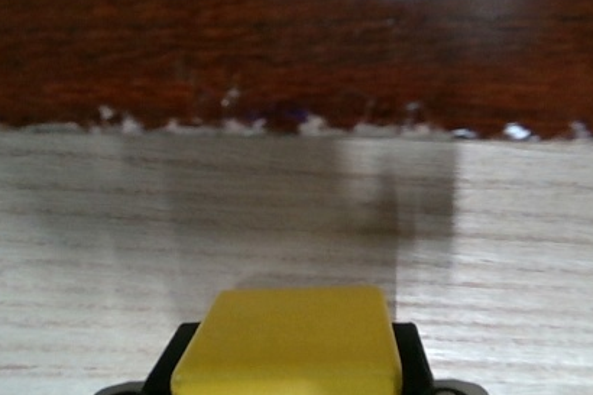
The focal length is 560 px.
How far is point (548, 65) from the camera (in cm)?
7.5
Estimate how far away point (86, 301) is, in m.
0.166
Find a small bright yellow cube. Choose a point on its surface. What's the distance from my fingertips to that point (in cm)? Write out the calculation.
Where the fingertips would meet: at (297, 349), depth ≈ 16.4 cm
Small bright yellow cube: at (285, 382), depth ≈ 11.6 cm
Forward = object depth - fingertip depth = 11.6 - 16.4 = -4.8 cm
Right of the fingertips ≈ 0.1 cm
Down from the fingertips ≈ -1.0 cm
Distance = √(forward² + right² + down²) = √((-4.8)² + 0.1² + (-1.0)²) = 4.9 cm
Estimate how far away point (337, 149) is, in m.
0.163
